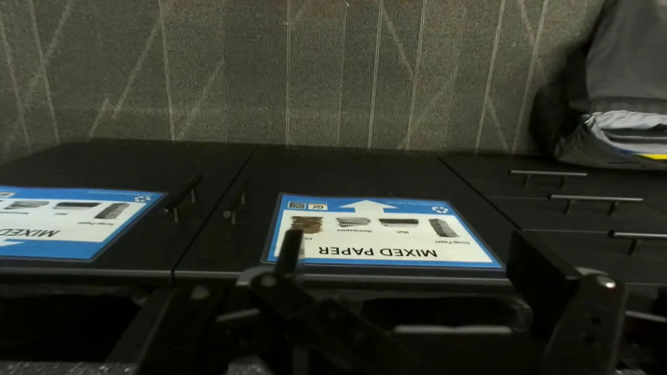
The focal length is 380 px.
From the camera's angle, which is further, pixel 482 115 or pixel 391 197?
pixel 482 115

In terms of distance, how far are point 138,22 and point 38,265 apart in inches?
29.64

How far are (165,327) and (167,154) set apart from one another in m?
0.84

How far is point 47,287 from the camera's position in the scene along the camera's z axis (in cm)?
40.9

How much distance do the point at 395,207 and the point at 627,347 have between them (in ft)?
1.68

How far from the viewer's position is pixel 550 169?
91.3cm

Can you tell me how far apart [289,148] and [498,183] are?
537mm

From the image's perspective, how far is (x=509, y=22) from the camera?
98.7cm

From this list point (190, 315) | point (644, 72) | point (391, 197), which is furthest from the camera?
point (644, 72)

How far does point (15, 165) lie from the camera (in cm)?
73.9

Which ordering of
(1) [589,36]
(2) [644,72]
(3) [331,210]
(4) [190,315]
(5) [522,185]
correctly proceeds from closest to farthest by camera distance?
(4) [190,315]
(3) [331,210]
(5) [522,185]
(2) [644,72]
(1) [589,36]

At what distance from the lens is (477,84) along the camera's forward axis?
40.98 inches

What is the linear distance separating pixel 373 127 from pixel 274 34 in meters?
0.36

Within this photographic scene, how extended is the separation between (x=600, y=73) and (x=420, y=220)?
693mm

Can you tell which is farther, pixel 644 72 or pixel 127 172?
pixel 644 72

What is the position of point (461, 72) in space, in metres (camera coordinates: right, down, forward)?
(0.342, -0.315, 1.027)

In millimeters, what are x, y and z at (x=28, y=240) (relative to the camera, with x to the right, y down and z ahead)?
(-369, 62, 461)

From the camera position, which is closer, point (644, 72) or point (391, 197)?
point (391, 197)

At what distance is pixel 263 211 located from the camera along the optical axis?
0.58m

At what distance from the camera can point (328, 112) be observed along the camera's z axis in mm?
1049

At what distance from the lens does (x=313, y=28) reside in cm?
97.2

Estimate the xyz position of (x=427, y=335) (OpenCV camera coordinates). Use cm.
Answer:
(2.3, 3.6, 9.5)

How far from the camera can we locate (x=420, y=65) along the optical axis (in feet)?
3.34
